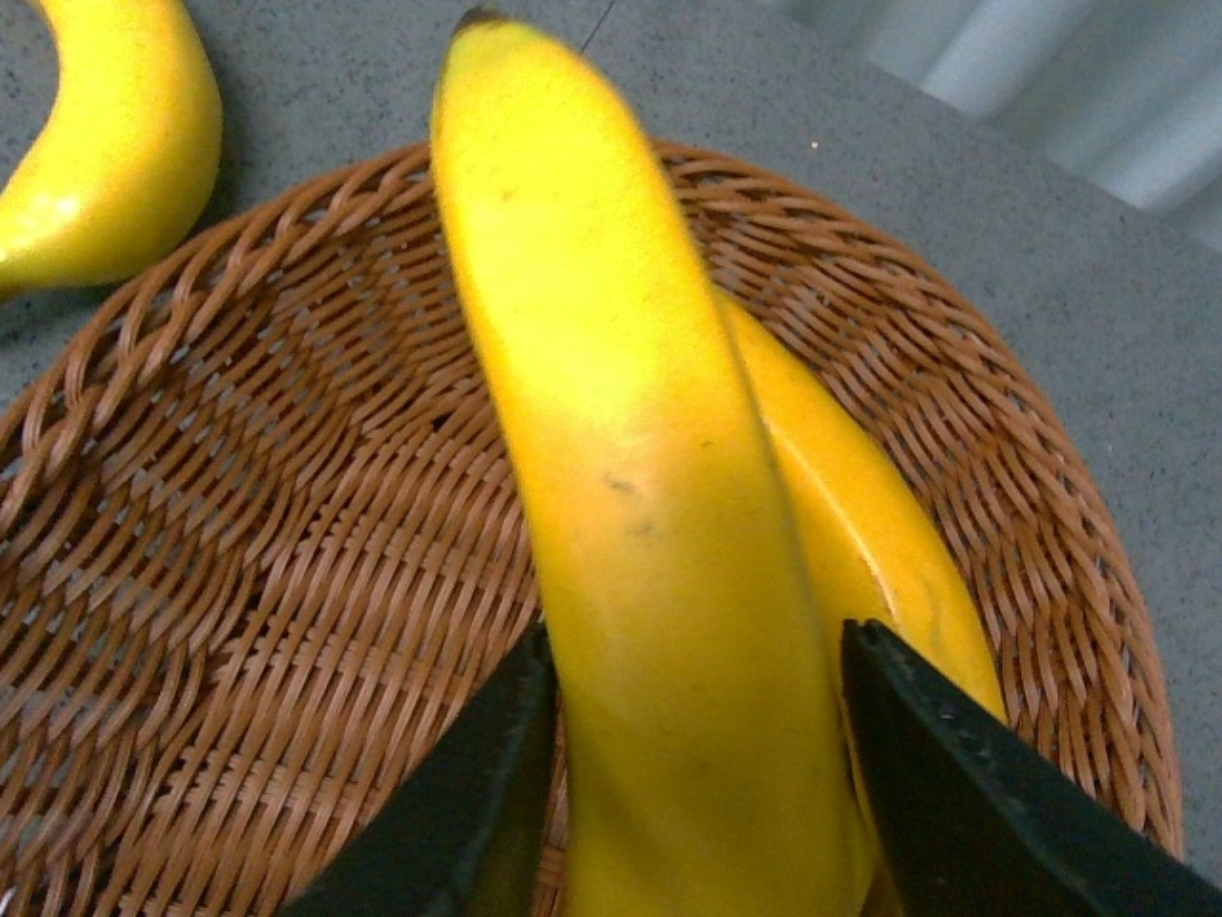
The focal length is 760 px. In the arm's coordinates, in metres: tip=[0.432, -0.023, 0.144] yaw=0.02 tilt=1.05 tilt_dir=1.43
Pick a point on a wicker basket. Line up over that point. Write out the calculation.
Wicker basket: pixel (264, 553)
Spot straight below the gripper: (671, 638)
Gap right in the image ≈ -0.070 m
Gap up in the image ≈ 0.044 m
Image right, in the arm's axes = (cos(yaw), sin(yaw)) = (cos(0.02), sin(0.02)) = (1.000, 0.020)
Image up, in the arm's axes = (-sin(yaw), cos(yaw)) = (-0.020, 1.000)
Move = gap right * image right + gap up * image up = -0.070 * (1.000, 0.020) + 0.044 * (-0.020, 1.000) = (-0.071, 0.043) m
Target = tip + move = (0.432, -0.023) + (-0.071, 0.043) = (0.361, 0.020) m
Distance to move = sqrt((-0.071)^2 + 0.043^2) = 0.083 m
Lined up before moving (within 0.02 m)? 0.083 >= 0.02, so no
